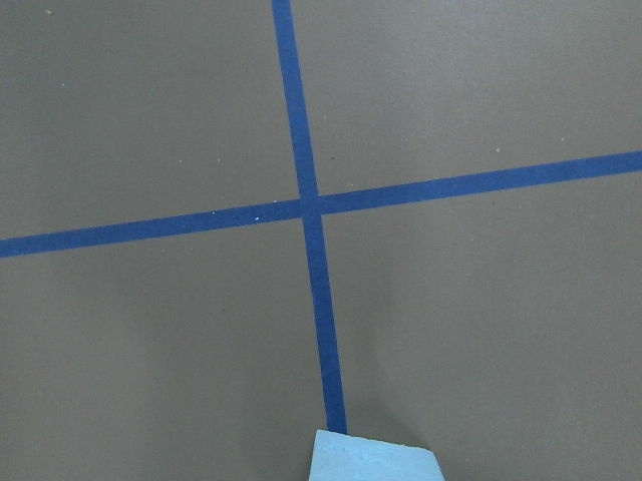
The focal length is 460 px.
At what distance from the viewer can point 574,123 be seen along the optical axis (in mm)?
233

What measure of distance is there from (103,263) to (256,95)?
122 mm

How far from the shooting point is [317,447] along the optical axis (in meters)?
0.217

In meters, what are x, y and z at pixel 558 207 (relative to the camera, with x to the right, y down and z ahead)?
(0.119, -0.016, 0.232)

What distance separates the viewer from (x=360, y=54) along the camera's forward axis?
0.244 m

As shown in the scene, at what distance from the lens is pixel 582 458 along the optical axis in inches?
8.90

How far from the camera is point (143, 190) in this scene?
25.0 centimetres

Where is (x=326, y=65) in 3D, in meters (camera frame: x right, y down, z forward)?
(0.003, -0.092, 0.245)

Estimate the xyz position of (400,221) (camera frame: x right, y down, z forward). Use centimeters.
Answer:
(4.1, -0.9, 23.8)

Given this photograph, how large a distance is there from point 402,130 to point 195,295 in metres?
0.139

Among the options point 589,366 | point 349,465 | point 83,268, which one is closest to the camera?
point 349,465

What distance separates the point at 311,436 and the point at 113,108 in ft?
0.673

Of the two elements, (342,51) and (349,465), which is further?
(342,51)

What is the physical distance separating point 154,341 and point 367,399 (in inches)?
4.56

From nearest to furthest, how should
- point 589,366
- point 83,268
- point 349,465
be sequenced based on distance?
point 349,465 < point 589,366 < point 83,268

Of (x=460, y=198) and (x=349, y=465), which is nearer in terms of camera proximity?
(x=349, y=465)

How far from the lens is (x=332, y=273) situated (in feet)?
0.788

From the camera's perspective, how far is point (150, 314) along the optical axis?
0.811 ft

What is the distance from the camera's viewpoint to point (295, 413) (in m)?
0.239

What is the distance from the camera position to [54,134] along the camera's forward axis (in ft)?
0.839

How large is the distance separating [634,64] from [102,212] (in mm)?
287

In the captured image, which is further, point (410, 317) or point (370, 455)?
point (410, 317)

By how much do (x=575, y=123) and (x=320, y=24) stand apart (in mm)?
141
